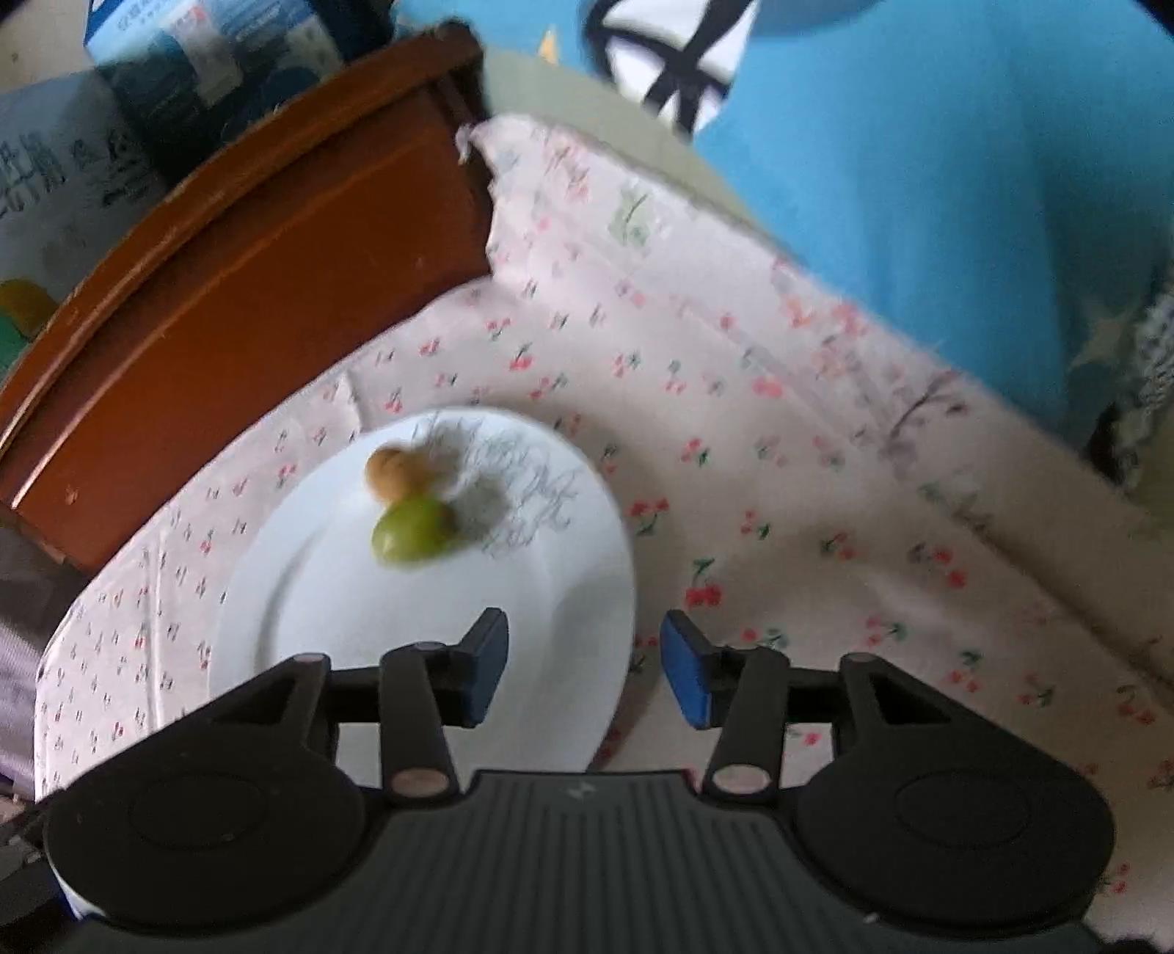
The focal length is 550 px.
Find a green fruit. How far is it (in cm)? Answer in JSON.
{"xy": [417, 528], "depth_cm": 21.0}
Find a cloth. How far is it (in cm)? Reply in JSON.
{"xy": [805, 478], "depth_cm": 17.1}
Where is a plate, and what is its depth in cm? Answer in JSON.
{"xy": [548, 555], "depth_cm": 19.3}
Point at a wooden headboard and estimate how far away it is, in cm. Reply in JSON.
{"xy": [315, 233], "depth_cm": 26.5}
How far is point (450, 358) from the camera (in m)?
0.299
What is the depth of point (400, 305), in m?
0.325
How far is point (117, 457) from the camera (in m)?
0.281
